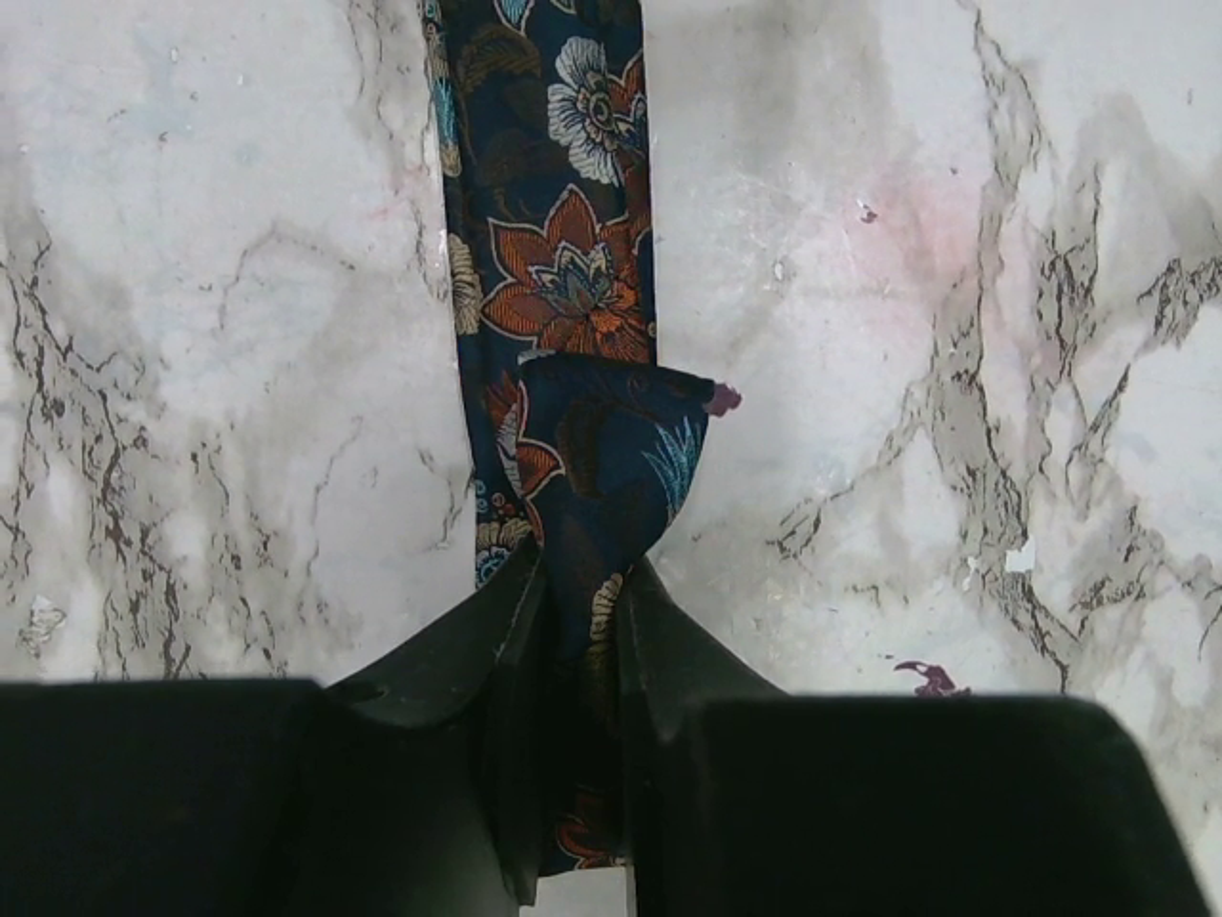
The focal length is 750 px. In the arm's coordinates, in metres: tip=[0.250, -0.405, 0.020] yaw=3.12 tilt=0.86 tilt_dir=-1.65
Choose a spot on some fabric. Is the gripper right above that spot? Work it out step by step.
Fabric: pixel (587, 434)
Spot straight below the gripper: (584, 561)
Offset right in the picture ≈ -0.001 m
Offset up in the picture ≈ 0.025 m
Picture right, in the arm's axes = (cos(yaw), sin(yaw)) = (cos(3.12), sin(3.12)) = (-1.000, 0.022)
Picture up, in the arm's axes = (-sin(yaw), cos(yaw)) = (-0.022, -1.000)
Move = offset right × picture right + offset up × picture up = -0.001 × (-1.000, 0.022) + 0.025 × (-0.022, -1.000) = (0.000, -0.025) m
Target = tip + move = (0.250, -0.405) + (0.000, -0.025) = (0.250, -0.430) m
Distance to move = √(0.000² + (-0.025)²) = 0.025 m
Lined up (within 0.02 m)? 0.025 ≥ 0.02, so no
